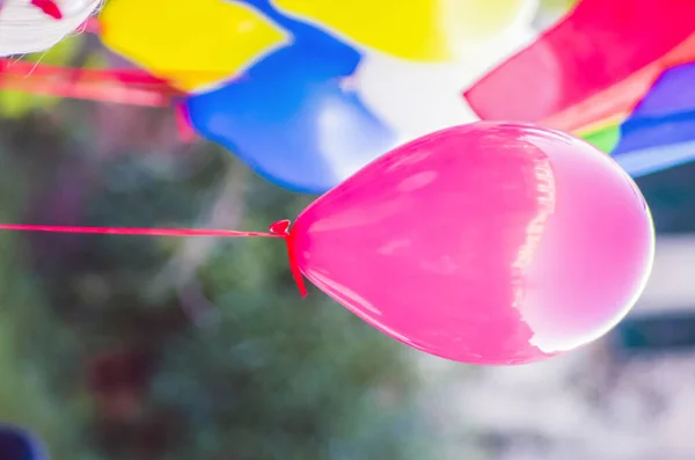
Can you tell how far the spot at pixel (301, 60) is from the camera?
1.154m

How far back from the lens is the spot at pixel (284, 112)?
1.194m

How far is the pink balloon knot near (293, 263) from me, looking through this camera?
0.970m

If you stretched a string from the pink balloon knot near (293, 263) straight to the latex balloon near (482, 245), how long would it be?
0.185m

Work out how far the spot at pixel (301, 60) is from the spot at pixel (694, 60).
0.414m

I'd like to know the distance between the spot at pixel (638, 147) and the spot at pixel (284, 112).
0.394m

